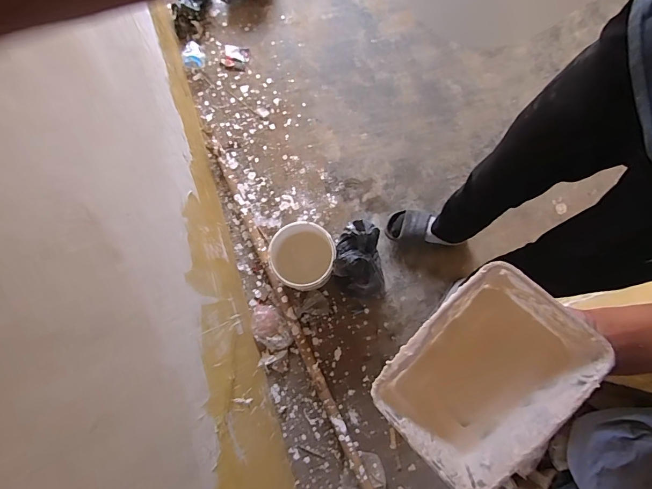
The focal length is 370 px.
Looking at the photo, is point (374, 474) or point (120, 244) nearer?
point (120, 244)

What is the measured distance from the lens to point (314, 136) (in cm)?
124.0

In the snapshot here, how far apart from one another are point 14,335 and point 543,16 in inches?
65.01

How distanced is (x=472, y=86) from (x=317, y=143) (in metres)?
0.57

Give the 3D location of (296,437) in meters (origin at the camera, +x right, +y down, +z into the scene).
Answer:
(-0.086, 0.563, 1.083)

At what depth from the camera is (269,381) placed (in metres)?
1.11

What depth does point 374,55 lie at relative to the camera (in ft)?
4.20

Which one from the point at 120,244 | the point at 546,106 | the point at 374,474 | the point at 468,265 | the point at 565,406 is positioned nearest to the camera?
the point at 565,406

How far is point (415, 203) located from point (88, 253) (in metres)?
0.97

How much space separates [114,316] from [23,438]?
0.540 feet

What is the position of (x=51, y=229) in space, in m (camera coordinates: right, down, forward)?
(-0.267, -0.015, 0.359)

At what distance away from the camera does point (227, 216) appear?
47.49 inches

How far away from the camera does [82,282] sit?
1.265 ft

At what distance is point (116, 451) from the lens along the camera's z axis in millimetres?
362

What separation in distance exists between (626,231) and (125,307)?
29.04 inches

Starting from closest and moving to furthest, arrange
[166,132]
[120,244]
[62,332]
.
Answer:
[62,332], [120,244], [166,132]

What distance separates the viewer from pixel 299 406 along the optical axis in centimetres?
110.1

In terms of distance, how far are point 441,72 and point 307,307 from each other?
0.91 meters

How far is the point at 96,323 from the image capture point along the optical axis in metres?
0.39

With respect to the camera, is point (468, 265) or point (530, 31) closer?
point (468, 265)

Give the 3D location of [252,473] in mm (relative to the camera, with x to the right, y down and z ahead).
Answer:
(-139, 434, 702)

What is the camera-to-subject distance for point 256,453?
770mm

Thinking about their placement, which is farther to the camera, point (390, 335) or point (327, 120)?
point (327, 120)
